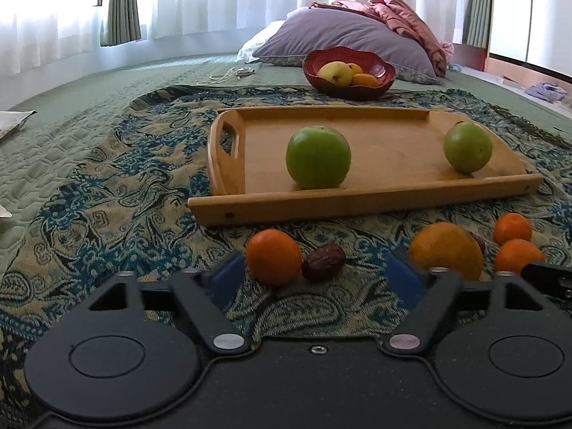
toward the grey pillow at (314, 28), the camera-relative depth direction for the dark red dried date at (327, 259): farther
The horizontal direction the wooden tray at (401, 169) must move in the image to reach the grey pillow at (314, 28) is left.
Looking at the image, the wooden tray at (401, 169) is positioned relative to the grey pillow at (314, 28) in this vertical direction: down.
